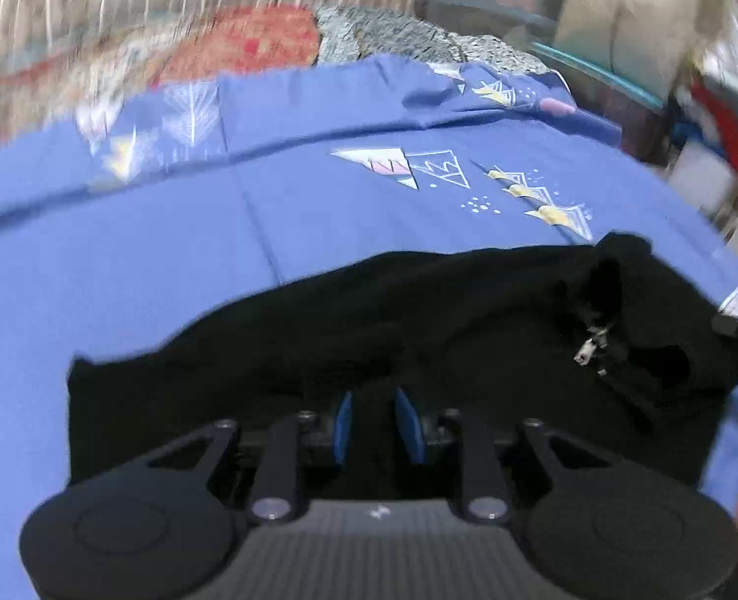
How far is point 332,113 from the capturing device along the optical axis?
415 mm

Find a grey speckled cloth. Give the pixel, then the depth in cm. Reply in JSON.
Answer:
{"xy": [384, 34], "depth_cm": 61.0}

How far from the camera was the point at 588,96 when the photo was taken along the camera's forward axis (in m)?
0.592

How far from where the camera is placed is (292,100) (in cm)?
40.7

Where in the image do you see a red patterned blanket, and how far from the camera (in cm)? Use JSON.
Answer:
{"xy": [252, 43], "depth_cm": 45.0}

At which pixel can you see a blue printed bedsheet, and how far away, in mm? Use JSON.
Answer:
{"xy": [320, 211], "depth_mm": 301}

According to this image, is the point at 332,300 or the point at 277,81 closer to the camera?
the point at 332,300

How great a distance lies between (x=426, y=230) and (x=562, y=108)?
461mm

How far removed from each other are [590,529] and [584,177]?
1.589ft

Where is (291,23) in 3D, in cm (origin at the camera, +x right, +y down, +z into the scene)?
(-16.4, -57.0, 58.1)

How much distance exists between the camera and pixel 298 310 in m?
0.187

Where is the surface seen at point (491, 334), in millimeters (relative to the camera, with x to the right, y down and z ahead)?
(64, 18, 182)

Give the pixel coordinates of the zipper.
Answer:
(589, 348)

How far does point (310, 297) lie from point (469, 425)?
12.4cm

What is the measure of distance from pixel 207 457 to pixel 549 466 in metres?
0.076

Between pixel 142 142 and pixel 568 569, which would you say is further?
pixel 142 142

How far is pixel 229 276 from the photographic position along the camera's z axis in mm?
241

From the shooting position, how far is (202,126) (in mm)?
373

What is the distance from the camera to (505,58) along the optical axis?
0.627 metres

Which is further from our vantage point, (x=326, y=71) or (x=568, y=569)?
(x=326, y=71)

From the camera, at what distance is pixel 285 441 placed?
8.2 cm
